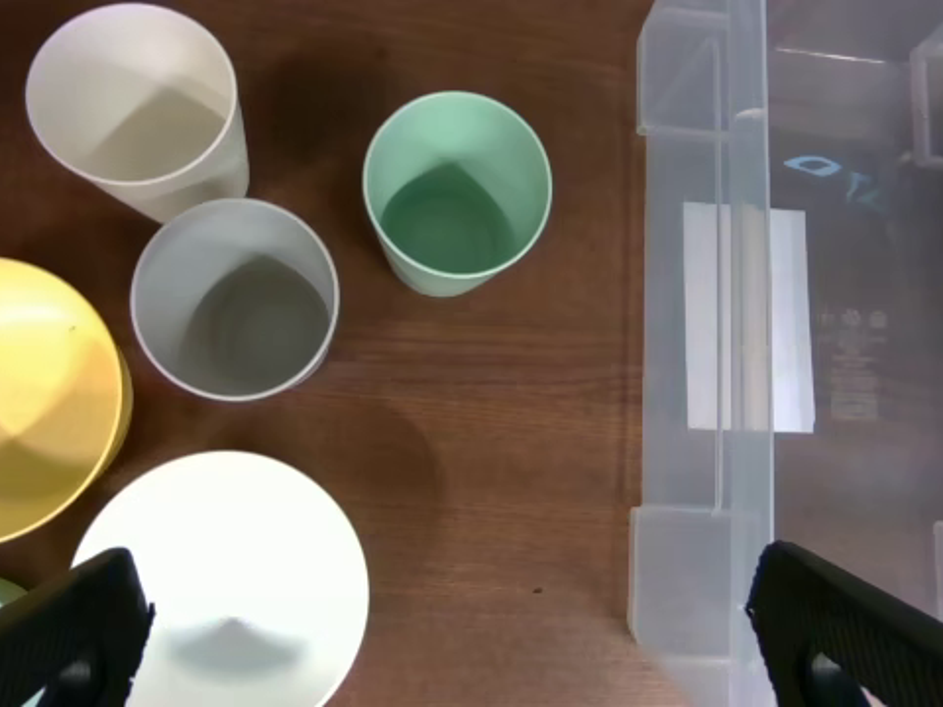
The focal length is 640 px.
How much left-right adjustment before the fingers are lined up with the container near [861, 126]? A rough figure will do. right: 9 in
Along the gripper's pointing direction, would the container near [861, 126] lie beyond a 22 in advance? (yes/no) no
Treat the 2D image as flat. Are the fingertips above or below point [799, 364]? below
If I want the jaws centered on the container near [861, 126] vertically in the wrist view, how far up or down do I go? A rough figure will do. up: 1 in
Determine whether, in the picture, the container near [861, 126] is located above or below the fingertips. above
